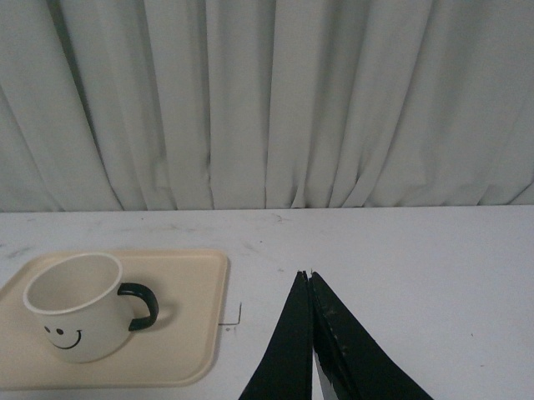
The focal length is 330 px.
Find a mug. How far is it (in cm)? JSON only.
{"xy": [84, 314], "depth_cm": 32.3}
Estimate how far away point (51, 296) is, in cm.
37.6
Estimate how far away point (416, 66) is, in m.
0.489
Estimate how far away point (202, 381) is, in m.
0.349
